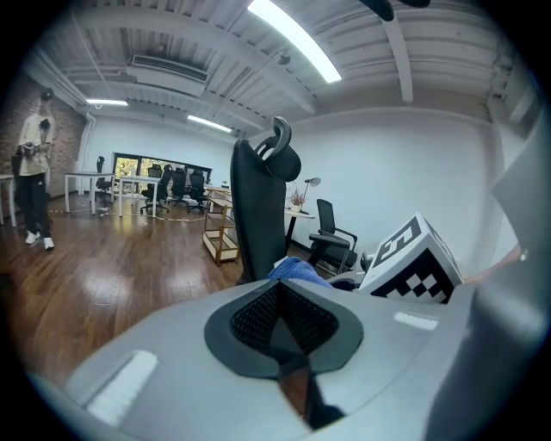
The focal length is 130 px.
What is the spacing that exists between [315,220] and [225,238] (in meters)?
1.527

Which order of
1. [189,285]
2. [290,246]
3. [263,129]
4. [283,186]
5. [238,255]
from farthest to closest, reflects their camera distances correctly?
1. [263,129]
2. [290,246]
3. [238,255]
4. [189,285]
5. [283,186]

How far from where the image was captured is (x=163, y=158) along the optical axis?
3.282 metres

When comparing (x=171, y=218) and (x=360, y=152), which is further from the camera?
(x=171, y=218)

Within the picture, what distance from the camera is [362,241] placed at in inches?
65.62

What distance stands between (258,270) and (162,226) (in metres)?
2.463

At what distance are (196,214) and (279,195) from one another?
125.16 inches

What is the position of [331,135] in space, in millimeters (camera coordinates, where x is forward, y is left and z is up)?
(2009, -997, 1444)

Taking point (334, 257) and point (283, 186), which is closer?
point (283, 186)

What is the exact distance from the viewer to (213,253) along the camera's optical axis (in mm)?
1411

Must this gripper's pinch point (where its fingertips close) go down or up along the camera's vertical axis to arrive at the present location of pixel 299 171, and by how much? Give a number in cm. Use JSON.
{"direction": "up", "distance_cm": 27.1}

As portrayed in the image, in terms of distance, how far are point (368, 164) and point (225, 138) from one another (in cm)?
432.3

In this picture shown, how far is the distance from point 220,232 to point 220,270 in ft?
1.356

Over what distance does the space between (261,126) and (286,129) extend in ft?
12.551

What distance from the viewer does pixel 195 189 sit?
3231 millimetres

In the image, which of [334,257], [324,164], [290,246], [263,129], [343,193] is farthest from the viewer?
[263,129]

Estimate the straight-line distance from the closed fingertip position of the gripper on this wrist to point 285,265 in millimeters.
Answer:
77

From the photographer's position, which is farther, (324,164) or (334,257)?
(324,164)

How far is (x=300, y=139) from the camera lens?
2.523 meters

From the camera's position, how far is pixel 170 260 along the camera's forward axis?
1.148m

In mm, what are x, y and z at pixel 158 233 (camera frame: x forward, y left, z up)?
(1576, 1786, -270)

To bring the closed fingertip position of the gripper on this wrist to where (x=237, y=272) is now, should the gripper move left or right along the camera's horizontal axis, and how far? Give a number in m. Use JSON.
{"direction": "left", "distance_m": 0.434}

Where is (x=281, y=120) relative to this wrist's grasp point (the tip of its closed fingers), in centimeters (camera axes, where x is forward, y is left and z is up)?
(21.0, -0.6, 32.6)

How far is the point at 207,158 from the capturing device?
4175 millimetres

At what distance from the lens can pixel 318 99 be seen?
200.9 cm

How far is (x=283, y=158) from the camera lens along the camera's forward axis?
1.610 ft

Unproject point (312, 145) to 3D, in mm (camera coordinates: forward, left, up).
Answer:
(2309, -718, 1390)
